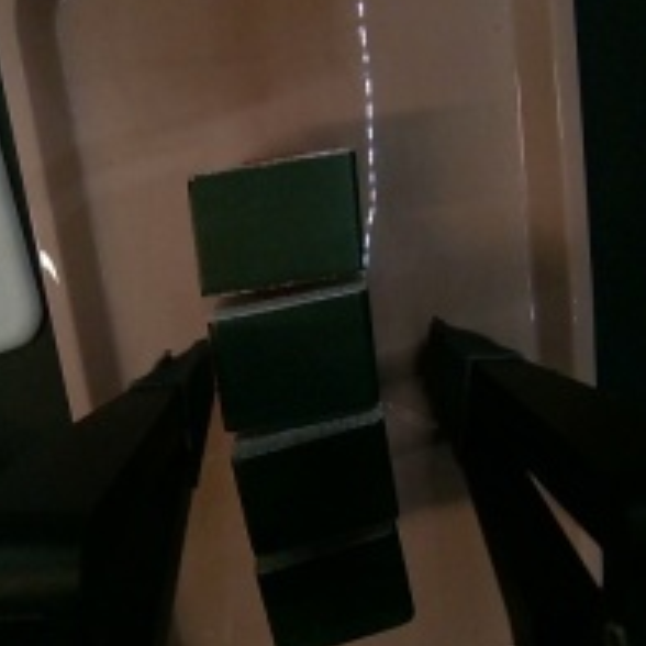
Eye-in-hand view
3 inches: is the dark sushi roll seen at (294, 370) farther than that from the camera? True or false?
true
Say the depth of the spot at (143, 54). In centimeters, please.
about 14.3 centimeters
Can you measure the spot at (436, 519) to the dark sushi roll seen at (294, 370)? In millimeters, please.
about 80 millimeters
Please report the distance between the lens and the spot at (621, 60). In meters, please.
about 0.155 meters
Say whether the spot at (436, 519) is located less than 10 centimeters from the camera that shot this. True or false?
false
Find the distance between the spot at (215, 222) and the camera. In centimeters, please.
about 11.8 centimeters
